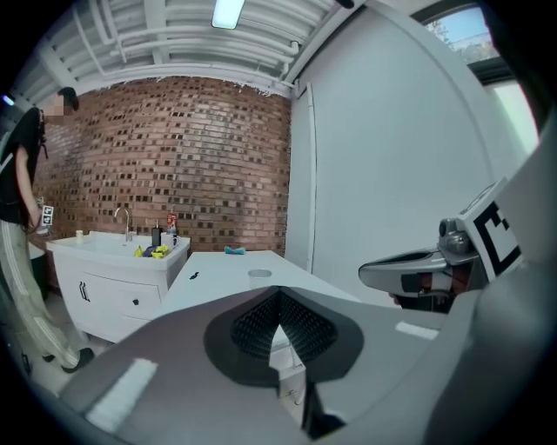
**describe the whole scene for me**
It's a fisheye view of a room with a red brick wall, a plain light wall and white pipes along the ceiling. A white sink cabinet with a curved faucet and some small items on it stands beside a white table. A person in a dark top and light trousers is at the left edge, and gripper parts fill the foreground.

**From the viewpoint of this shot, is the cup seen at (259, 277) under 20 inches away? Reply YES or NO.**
YES

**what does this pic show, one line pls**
A wide-angle gripper camera view of a white table and a sink cabinet in front of a brick wall, with a person standing at the left.

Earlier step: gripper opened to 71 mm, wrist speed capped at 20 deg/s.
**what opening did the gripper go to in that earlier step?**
71 mm

